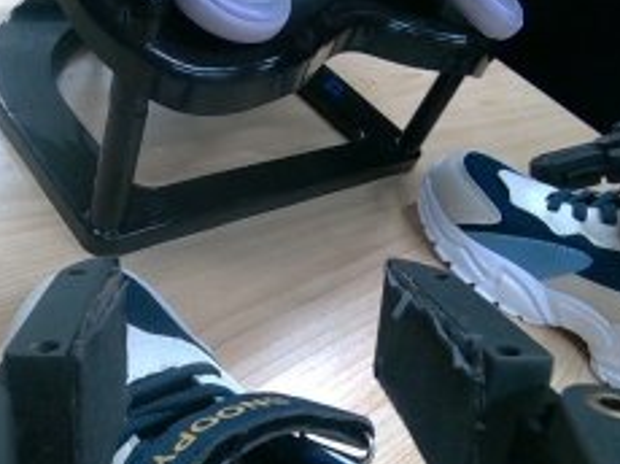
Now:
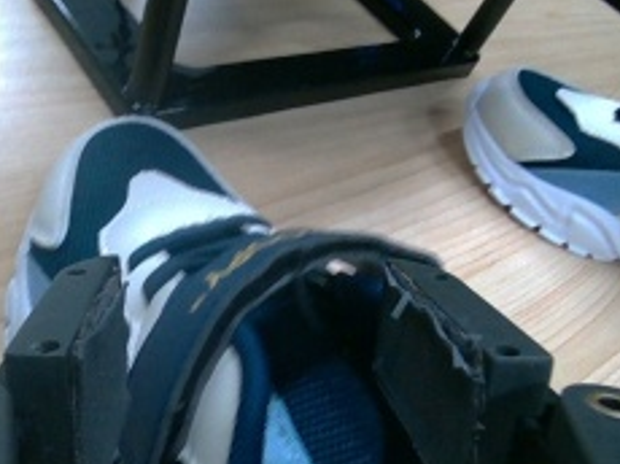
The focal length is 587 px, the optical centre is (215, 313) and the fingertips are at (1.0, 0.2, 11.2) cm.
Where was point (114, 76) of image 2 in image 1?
[76, 202]
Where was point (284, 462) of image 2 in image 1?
out of view
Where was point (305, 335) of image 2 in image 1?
out of view
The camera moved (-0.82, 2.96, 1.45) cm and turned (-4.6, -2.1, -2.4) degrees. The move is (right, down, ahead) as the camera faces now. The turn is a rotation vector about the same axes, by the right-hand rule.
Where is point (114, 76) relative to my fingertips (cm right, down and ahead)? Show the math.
In image 1: (76, 202)
Lens distortion: small
Without the rotation = (76, 202) rotated by (4.6, 2.1, 2.4) degrees = (102, 148)
Parallax in y = 148 - 76 = 72 px
Pixels from centre = 148 - 313 = -165 px
Depth = (focal length * move down - pixels from centre * move ahead) / parallax = (587 * 2.96 - (-165) * 1.45) / 72 = (1737.52 - (-239.25)) / 72 = 1976.77 / 72 = 27.5 cm
Right of the camera = (x - centre x) * depth / focal length = (114 - 215) * 27.5 / 587 = -4.7 cm
Down from the camera = (y - centre y) * depth / focal length = (76 - 313) * 27.5 / 587 = -11.1 cm
Offset = (right, down, depth) - fingertips = (-4.7, -11.1, 27.5) - (1.0, 0.2, 11.2) = (-5.7, -11.3, 16.3) cm
Would the fingertips close on that exact spot? no
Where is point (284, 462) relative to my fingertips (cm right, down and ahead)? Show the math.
In image 1: out of view, so can't triangulate
Estimated depth ≈ 13.5 cm
Right of the camera = (x - centre x) * depth / focal length = (284 - 215) * 13.5 / 587 = 1.6 cm
Down from the camera = (y - centre y) * depth / focal length = (462 - 313) * 13.5 / 587 = 3.4 cm
Offset = (right, down, depth) - fingertips = (1.6, 3.4, 13.5) - (1.0, 0.2, 11.2) = (0.6, 3.2, 2.3) cm
Would the fingertips close on that exact spot? no
